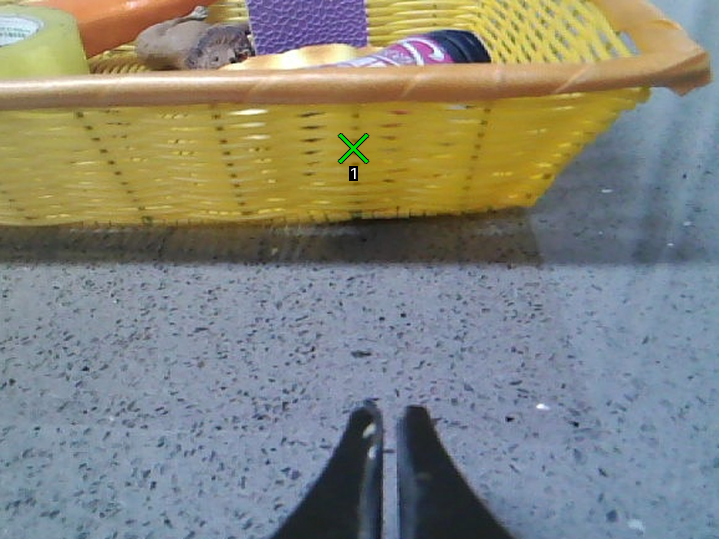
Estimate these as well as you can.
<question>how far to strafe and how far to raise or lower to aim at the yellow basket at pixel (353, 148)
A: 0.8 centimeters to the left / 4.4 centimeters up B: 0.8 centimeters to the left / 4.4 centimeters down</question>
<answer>A</answer>
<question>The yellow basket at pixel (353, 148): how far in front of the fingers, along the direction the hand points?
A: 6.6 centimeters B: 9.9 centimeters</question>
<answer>B</answer>
